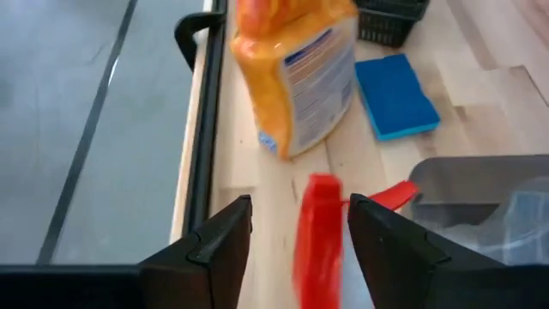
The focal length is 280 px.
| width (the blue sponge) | 2.5 in. |
